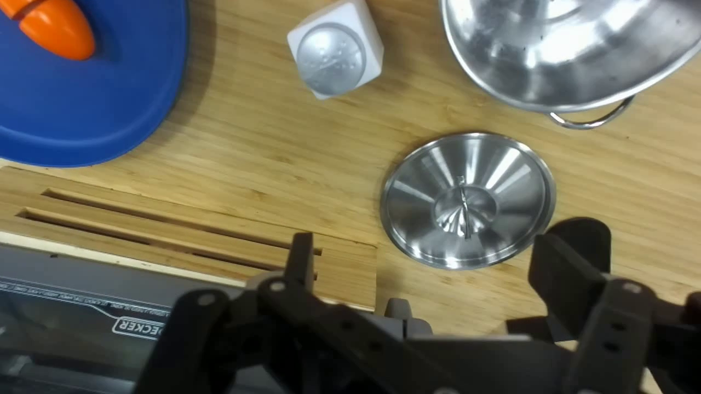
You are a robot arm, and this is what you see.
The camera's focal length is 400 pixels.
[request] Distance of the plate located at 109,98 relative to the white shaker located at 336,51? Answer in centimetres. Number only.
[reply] 18.7
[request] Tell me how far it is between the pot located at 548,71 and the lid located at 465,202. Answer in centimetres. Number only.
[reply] 10.5
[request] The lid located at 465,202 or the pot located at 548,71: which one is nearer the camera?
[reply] pot
